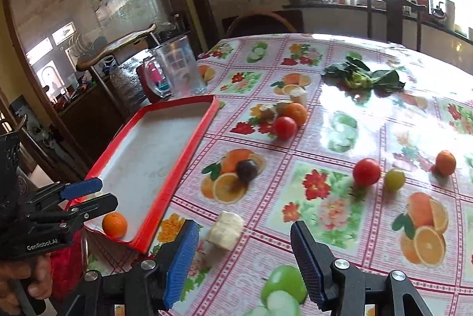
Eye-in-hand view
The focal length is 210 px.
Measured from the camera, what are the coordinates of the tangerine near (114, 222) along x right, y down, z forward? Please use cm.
(-16.2, 6.5, 21.7)
